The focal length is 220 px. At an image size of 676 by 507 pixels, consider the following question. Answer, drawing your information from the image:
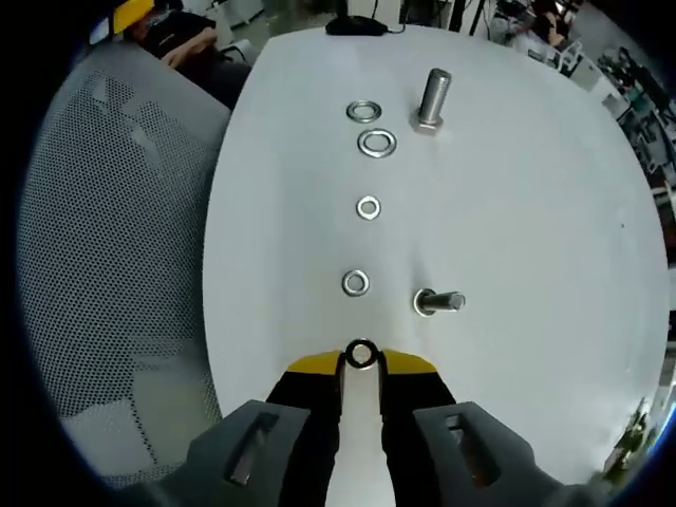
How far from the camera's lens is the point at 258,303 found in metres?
0.162

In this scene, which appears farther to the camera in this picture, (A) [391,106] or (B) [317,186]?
(A) [391,106]

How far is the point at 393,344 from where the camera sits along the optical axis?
5.92 inches

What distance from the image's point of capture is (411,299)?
0.157 m

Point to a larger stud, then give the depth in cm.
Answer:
(431,100), 15.4 cm

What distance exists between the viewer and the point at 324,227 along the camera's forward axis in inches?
6.81

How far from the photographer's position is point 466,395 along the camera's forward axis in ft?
0.448

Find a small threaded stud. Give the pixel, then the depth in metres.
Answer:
(438, 302), 0.115 metres

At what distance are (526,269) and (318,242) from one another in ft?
0.606

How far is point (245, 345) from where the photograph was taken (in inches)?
6.07

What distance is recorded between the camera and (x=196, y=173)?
193 millimetres

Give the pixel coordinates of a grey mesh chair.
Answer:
(116,264)

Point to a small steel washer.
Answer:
[361,354]

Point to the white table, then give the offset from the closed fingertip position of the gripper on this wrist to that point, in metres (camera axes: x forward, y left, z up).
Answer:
[528, 211], offset (0.041, -0.162, 0.095)

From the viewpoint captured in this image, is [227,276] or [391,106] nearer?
[227,276]

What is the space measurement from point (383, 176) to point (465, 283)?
4.33 inches

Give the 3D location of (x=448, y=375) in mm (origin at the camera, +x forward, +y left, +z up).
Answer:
(142, -73, -95)

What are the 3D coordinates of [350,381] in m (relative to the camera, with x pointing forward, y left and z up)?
(0.146, 0.003, -0.096)

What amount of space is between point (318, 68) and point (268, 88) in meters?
0.074

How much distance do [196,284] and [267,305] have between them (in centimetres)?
10.5

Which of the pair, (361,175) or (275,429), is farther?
(361,175)

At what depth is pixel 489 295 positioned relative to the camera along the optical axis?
154 millimetres
